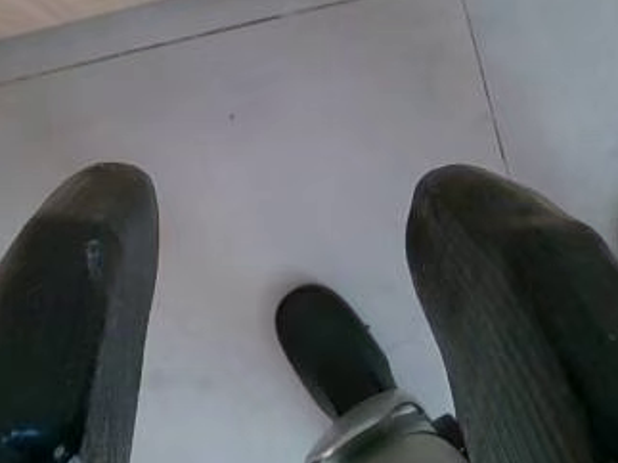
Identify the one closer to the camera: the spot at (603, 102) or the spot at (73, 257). spot at (73, 257)
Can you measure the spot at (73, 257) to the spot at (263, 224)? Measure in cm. 62.3
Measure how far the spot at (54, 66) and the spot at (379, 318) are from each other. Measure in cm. 36.7
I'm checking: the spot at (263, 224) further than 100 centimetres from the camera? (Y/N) N
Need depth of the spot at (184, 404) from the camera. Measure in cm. 69.6
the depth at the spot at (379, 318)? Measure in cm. 70.0
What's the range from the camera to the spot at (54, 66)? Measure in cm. 68.4
